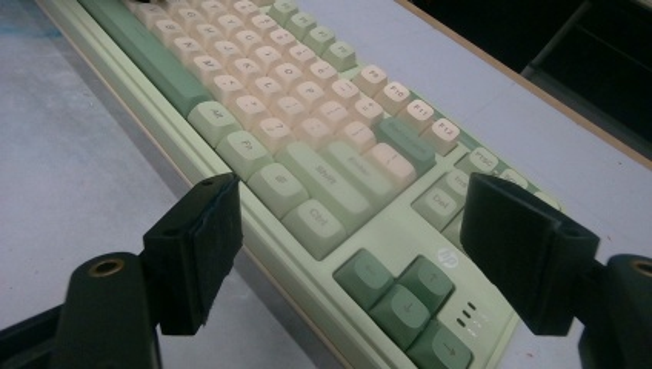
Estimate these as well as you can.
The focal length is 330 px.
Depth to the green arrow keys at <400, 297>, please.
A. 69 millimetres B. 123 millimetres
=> B. 123 millimetres
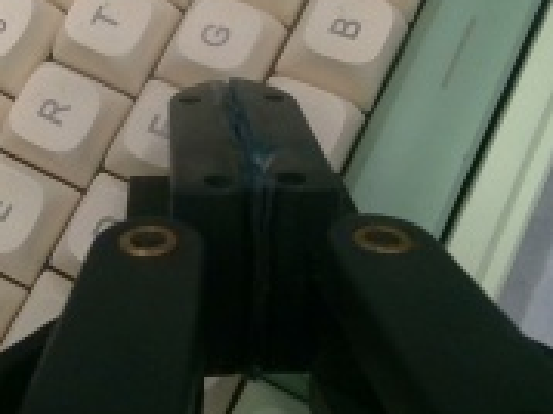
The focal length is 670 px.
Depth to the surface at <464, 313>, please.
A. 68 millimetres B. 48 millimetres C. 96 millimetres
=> A. 68 millimetres
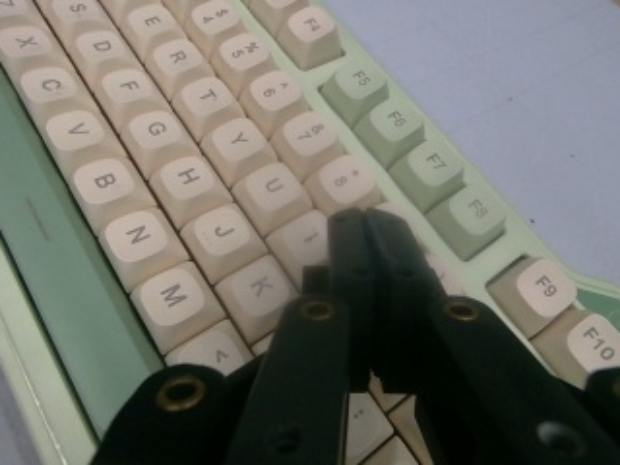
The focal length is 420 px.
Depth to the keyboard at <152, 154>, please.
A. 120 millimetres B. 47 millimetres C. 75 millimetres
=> A. 120 millimetres
